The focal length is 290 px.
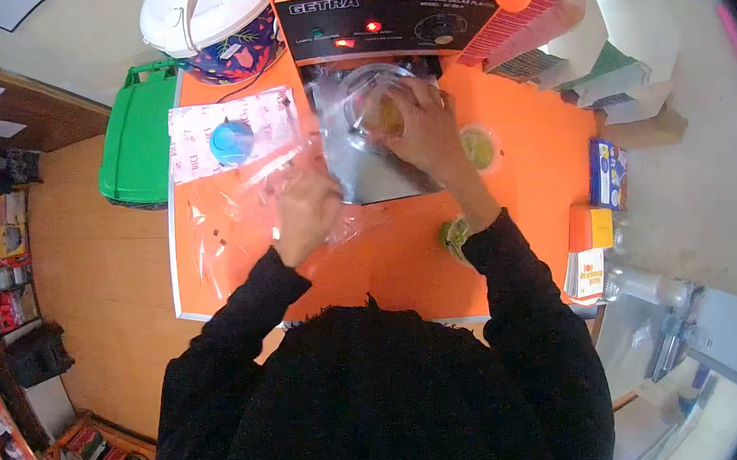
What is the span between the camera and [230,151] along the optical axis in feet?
1.678

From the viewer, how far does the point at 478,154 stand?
0.475 meters

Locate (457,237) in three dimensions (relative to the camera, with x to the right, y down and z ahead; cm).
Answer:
(14.9, 1.2, 47.4)

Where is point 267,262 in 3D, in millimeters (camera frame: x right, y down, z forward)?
(-137, 45, 382)

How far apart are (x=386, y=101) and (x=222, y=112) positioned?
0.360m

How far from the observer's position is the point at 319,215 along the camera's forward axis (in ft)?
1.148

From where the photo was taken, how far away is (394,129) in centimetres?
33.6

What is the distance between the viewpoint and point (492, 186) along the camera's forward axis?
2.008ft

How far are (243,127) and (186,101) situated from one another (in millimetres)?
163

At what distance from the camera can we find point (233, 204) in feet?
1.717

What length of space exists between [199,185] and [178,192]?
0.174 feet

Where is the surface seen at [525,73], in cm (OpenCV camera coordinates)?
(35.5, -34.2, 51.0)

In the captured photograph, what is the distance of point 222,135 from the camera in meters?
0.506

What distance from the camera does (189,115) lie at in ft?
1.584

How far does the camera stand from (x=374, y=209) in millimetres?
563
